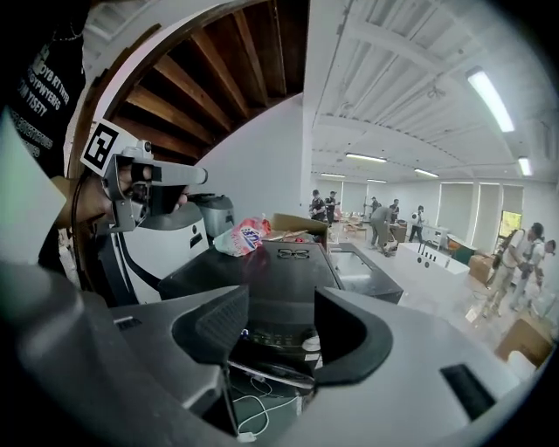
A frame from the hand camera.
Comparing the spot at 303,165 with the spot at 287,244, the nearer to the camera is the spot at 287,244.
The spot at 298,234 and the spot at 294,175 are eighty-four centimetres apart.
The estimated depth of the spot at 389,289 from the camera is seventy-two centimetres.
